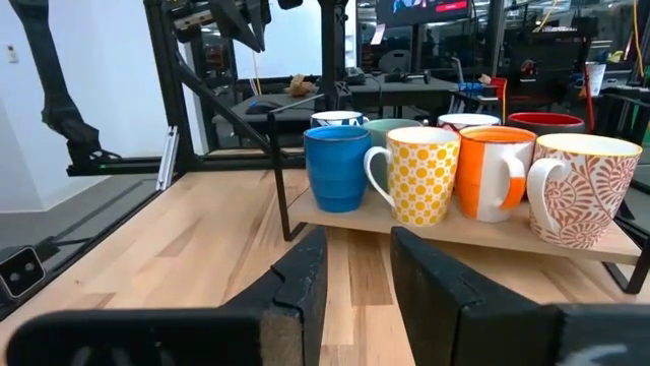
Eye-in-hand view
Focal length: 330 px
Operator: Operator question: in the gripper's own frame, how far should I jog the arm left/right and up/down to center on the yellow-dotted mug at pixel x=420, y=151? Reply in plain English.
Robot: Shift 8 cm to the right and 4 cm down.
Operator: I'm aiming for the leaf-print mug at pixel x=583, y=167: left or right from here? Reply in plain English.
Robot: right
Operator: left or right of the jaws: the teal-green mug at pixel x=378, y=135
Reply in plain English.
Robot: Hmm, right.
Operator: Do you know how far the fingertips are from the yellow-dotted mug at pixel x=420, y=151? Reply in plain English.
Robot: The gap is 26 cm.
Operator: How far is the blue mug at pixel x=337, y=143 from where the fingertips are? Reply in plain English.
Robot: 29 cm, roughly.
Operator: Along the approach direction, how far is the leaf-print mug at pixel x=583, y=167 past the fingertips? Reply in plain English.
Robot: About 19 cm.
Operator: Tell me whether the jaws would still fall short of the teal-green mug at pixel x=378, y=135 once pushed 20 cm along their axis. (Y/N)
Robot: Y
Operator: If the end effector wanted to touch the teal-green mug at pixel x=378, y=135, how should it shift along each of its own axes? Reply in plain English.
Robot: In the gripper's own frame, the offset from the fingertips to the teal-green mug at pixel x=378, y=135 is 5 cm to the right, 4 cm down and 35 cm forward.
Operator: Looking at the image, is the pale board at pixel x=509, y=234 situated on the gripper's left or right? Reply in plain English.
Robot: From what I can see, right.
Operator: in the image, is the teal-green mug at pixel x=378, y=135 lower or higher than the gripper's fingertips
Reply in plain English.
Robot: The teal-green mug at pixel x=378, y=135 is higher in the image.
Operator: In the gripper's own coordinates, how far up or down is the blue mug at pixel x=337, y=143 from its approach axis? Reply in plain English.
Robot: In the tool frame, the vertical correction needed to align with the blue mug at pixel x=337, y=143 is 4 cm down.
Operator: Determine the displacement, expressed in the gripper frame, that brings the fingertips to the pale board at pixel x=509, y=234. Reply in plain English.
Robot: The fingertips will meet the pale board at pixel x=509, y=234 after a gripper-frame move of 19 cm to the right, 13 cm down and 24 cm forward.
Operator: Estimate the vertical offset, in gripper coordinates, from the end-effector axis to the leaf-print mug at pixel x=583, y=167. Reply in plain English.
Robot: The TCP, moving up or down in the gripper's own frame to center on the leaf-print mug at pixel x=583, y=167, needs to go 4 cm down.
